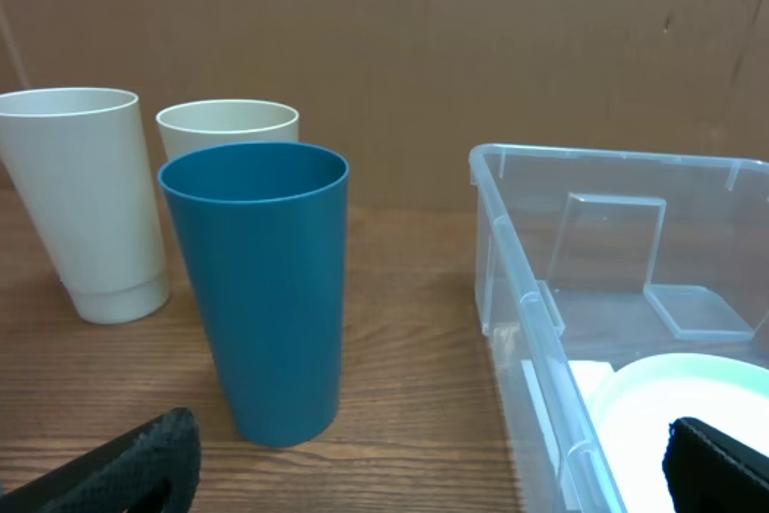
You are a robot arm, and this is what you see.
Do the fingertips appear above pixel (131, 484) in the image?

Yes.

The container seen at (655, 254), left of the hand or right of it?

Right, no doubt.

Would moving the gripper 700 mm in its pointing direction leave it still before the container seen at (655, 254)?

no

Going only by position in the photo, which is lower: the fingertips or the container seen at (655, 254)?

The fingertips are lower in the photo.

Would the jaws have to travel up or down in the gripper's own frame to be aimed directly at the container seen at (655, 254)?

Move the gripper down.

